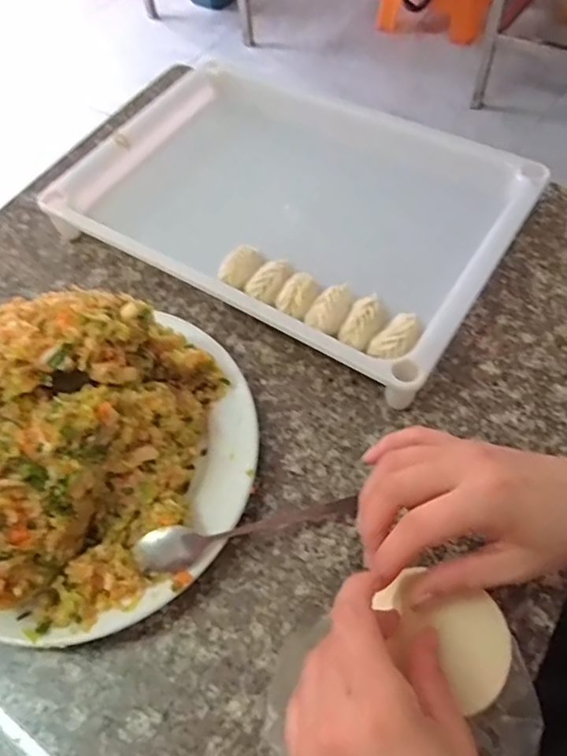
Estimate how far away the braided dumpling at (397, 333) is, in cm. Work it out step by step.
Edges: (415, 314), (373, 357)
Physical size ≈ 4.4 cm
Size in pixels = √((415 − 373)² + (357 − 314)²) = 60 px
Focal length ≈ 570 px
Depth = focal length × physical size ÷ size in pixels = 570 × 4.4 ÷ 60 = 41.8 cm
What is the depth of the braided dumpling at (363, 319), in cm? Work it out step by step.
Edges: (378, 297), (351, 346)
Physical size ≈ 4.2 cm
Size in pixels = √((378 − 351)² + (346 − 297)²) = 56 px
Depth = focal length × physical size ÷ size in pixels = 570 × 4.2 ÷ 56 = 42.8 cm
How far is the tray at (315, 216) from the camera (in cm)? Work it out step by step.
Edges: (102, 141), (460, 325)
Physical size ≈ 36.7 cm
Size in pixels = √((460 − 102)² + (325 − 141)²) = 403 px
Depth = focal length × physical size ÷ size in pixels = 570 × 36.7 ÷ 403 = 51.9 cm
